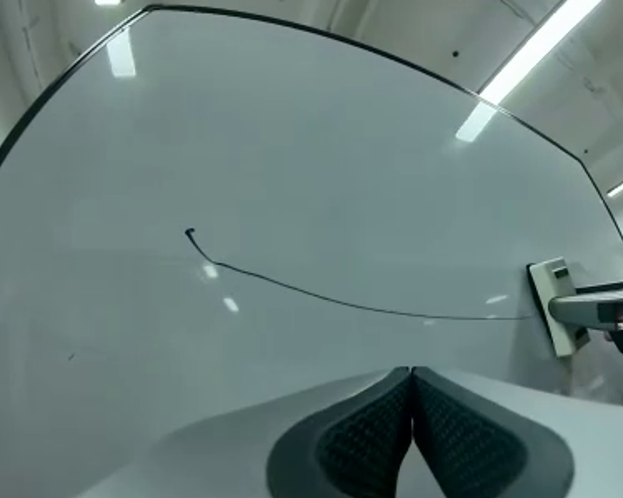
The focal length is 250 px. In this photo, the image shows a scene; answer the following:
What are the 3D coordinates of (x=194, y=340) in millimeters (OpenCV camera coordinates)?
(-76, 56, 159)

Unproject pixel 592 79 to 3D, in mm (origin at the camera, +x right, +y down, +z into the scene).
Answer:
(2694, -1892, 1205)

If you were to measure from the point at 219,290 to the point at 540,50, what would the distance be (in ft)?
7.215

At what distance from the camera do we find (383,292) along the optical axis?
0.193 metres

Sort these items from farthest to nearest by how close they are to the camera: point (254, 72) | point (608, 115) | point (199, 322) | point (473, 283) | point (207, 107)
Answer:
point (608, 115) → point (254, 72) → point (207, 107) → point (473, 283) → point (199, 322)

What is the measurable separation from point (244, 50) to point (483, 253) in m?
0.421

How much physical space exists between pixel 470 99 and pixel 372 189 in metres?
0.434

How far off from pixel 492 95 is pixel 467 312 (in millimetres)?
2050

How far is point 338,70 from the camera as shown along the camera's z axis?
34.1cm

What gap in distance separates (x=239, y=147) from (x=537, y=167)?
553 mm

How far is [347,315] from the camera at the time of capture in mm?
180

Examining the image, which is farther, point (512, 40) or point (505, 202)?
point (512, 40)

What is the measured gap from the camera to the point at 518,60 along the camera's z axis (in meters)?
1.079

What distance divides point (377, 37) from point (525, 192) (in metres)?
2.305

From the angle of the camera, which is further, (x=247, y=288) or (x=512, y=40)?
(x=512, y=40)

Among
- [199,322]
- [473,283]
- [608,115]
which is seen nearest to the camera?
[199,322]

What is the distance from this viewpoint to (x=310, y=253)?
19.9 centimetres

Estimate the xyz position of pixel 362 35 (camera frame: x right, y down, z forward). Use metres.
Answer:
(0.289, -1.808, 1.746)

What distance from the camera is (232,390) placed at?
0.488 ft

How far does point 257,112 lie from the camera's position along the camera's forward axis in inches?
10.33

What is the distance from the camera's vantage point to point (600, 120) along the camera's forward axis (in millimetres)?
1496

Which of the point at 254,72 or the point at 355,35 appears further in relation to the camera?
the point at 355,35

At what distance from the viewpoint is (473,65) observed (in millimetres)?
1827
